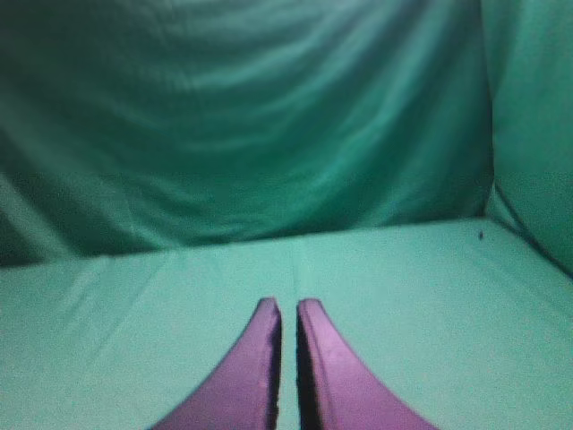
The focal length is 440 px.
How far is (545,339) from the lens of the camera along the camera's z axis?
0.423m

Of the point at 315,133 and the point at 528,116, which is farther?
the point at 315,133

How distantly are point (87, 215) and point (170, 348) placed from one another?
409 millimetres

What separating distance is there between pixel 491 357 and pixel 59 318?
1.773 ft

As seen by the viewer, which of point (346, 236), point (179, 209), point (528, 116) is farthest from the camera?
point (179, 209)

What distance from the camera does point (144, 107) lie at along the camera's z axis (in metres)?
0.716

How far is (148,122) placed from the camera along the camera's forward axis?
28.69 inches

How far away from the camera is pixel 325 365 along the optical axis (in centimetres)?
8.2

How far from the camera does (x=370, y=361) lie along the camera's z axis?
16.96 inches

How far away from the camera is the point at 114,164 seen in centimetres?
76.9

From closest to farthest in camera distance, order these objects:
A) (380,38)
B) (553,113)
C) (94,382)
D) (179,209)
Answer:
(94,382), (553,113), (380,38), (179,209)

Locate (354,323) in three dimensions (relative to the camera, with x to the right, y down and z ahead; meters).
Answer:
(0.074, 0.140, 0.493)

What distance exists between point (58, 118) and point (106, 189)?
0.140 meters

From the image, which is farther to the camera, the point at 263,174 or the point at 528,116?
the point at 263,174

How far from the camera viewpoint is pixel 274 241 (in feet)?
2.452

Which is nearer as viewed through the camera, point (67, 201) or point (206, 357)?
point (206, 357)

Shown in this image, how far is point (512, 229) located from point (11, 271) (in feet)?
2.811

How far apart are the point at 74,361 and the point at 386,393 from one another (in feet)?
1.726

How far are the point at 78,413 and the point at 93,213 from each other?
0.449m

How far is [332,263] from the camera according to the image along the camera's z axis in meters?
0.637

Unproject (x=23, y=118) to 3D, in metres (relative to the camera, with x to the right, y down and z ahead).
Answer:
(-0.435, -0.132, 0.729)

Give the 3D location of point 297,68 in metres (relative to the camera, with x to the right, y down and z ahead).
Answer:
(0.014, -0.200, 0.674)

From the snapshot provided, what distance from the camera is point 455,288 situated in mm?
530
